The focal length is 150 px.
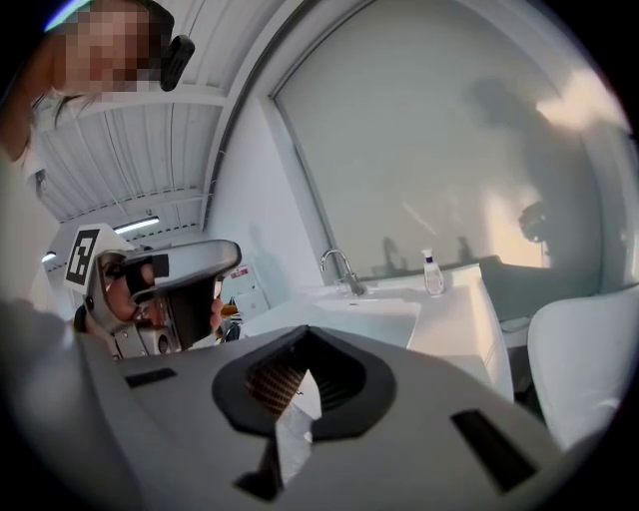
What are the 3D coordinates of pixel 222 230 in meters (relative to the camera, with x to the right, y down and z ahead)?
(-1.601, -0.412, 2.315)

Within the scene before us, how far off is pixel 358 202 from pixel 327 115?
59.6 cm

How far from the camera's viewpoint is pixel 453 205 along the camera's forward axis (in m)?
0.479

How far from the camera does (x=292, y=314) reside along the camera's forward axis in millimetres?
758

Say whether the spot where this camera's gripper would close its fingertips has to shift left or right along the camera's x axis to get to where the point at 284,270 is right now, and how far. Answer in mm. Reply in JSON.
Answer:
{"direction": "left", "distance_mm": 255}

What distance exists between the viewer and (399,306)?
1.623 ft

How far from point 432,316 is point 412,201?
1.640 ft

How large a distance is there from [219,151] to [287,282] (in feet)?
6.181

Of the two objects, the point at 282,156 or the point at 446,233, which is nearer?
the point at 446,233

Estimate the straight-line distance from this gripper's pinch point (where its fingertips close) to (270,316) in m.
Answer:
0.767

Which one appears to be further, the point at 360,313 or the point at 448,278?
the point at 360,313

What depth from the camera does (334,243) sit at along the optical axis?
964mm

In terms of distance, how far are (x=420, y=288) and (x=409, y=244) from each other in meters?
0.243

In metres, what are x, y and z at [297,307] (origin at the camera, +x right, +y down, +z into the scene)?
(-0.111, 0.310, 0.839)

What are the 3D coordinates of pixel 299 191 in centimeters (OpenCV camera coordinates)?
(-11.2, -41.1, 93.6)

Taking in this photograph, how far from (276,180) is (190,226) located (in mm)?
3770

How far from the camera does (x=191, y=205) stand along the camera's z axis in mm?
2533

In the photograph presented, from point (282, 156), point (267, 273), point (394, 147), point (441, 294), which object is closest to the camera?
point (441, 294)

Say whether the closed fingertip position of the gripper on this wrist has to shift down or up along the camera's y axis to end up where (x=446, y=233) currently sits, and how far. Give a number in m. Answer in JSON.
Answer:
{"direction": "up", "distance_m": 0.144}

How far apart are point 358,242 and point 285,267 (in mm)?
630

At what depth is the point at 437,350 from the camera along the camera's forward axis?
9.20 inches

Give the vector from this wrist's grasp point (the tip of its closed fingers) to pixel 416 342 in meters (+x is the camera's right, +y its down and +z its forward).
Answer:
(0.244, 0.156, 0.180)

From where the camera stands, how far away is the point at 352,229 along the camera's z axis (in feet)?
2.788

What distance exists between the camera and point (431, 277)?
41.6cm

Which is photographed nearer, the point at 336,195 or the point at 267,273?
the point at 336,195

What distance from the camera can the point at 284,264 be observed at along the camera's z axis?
1.187 metres

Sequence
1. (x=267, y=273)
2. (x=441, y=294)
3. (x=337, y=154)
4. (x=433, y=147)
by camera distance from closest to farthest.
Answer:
1. (x=441, y=294)
2. (x=433, y=147)
3. (x=337, y=154)
4. (x=267, y=273)
